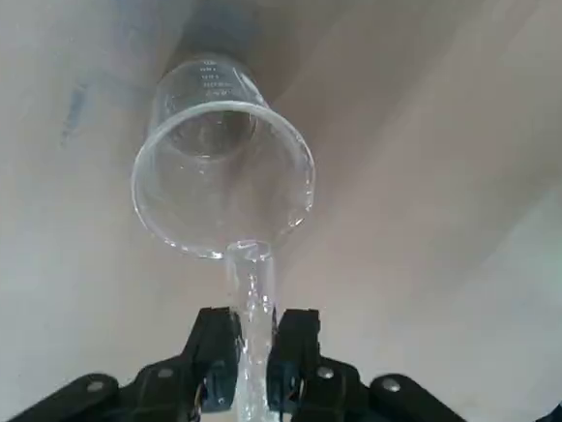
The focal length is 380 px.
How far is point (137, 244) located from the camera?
280 millimetres

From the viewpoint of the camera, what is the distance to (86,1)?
0.191 m

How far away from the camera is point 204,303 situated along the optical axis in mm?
331

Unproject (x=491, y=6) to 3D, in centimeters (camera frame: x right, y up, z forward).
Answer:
(13.7, 13.3, 24.1)

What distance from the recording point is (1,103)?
0.207 m

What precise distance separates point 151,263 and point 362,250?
0.181 meters

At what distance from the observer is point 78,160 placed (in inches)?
9.25

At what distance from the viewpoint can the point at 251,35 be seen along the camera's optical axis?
0.714 feet

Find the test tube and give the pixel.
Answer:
[251, 304]

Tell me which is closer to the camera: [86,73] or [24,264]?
[86,73]

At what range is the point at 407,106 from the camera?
0.880 feet

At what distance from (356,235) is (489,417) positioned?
1.887 ft

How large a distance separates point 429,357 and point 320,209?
0.309m

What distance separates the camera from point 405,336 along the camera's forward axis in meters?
0.440

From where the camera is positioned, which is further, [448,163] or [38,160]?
[448,163]

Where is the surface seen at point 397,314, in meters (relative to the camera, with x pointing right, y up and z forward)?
(0.127, -0.113, 0.410)

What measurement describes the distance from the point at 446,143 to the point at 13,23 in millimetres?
290

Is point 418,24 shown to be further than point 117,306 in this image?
No
